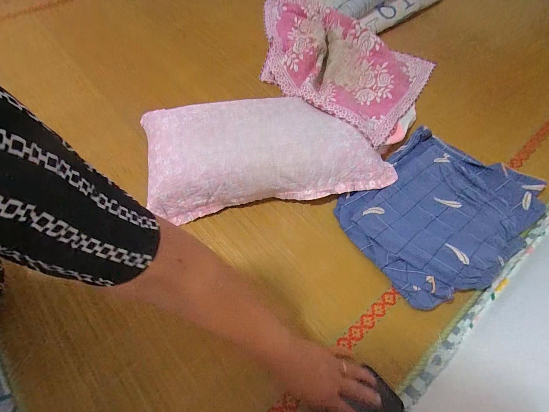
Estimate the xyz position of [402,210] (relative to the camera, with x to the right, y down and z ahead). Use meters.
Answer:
(0.261, 0.009, 0.548)

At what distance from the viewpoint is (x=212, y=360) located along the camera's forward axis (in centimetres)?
43.6

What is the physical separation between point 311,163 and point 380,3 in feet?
2.14

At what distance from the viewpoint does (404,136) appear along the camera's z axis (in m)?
0.65

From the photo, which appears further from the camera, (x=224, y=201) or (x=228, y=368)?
(x=224, y=201)

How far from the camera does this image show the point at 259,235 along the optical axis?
543mm

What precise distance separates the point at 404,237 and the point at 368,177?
0.14 metres

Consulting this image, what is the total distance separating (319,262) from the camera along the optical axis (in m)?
0.52

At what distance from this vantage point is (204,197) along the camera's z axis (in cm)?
54.5

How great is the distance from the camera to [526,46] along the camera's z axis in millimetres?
923

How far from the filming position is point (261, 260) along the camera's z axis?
1.717 feet

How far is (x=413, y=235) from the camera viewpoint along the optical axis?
51.1 centimetres

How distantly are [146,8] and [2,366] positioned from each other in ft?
3.73

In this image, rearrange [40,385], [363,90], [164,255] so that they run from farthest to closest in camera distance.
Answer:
[363,90] > [40,385] > [164,255]

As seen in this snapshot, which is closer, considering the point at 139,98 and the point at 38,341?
the point at 38,341

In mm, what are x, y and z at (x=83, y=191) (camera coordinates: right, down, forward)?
(-145, -11, 204)

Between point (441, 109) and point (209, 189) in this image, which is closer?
point (209, 189)

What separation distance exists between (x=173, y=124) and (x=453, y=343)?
67.6 centimetres

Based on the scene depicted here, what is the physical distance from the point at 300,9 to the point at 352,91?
1.269 feet

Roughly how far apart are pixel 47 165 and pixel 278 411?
42.7cm

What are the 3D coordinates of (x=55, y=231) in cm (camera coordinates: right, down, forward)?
(-15.6, 1.8, 19.0)

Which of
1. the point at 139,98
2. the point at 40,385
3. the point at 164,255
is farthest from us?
the point at 139,98

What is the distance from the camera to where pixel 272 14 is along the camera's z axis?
2.965 ft
